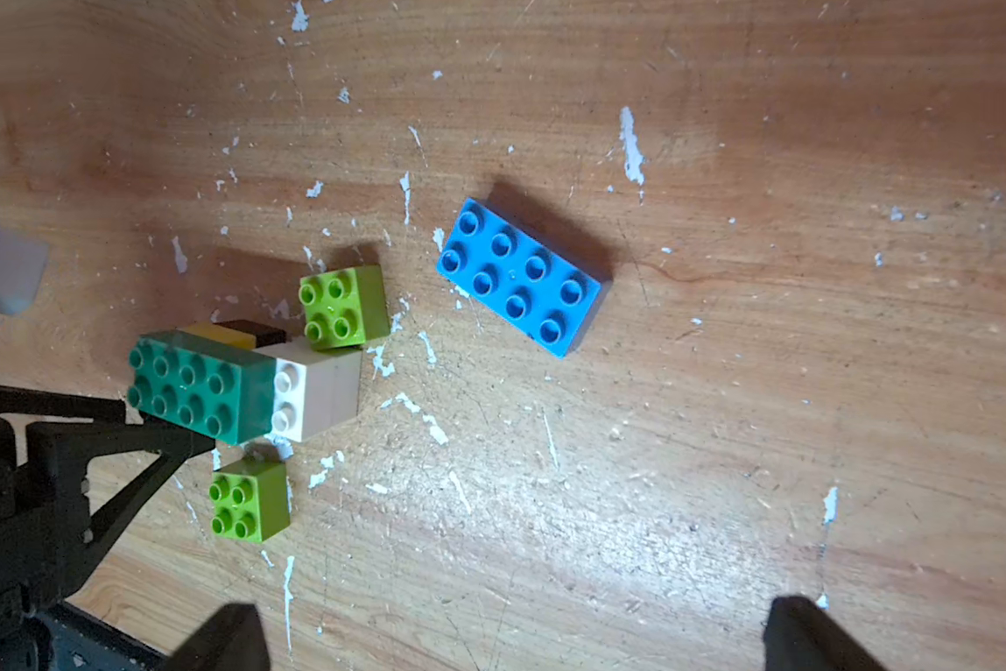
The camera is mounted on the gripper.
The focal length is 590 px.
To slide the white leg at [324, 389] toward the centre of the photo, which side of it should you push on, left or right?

Left

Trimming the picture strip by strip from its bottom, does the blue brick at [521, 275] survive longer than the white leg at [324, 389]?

Yes

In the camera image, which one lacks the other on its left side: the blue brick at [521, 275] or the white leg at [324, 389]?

The white leg

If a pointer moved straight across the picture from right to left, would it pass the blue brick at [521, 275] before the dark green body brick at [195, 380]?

Yes

